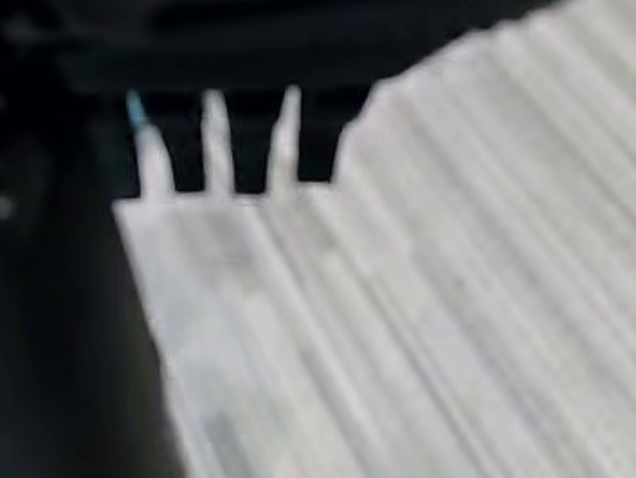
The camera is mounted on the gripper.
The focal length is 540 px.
(1) Which has the larger depth value, the point at <557, 154> or the point at <15, 242>?
Solution: point at <557, 154>
(2) Would you say the point at <604, 468> sits under 10 inches away from the camera? (yes/no)
Solution: No.
(3) Please compare the point at <278, 2> and the point at <543, 260> and say which is nearer to the camera.
Solution: point at <278, 2>
(4) How far off is the point at <510, 125> from whoever took this picture in inches?
Solution: 25.7
(5) If I'm looking through this camera, how far away is the point at <80, 455> in inches?
Solution: 3.3
(6) What is the true 3D distance from the point at <604, 468> to the point at <80, 455> in inches?
Solution: 23.5
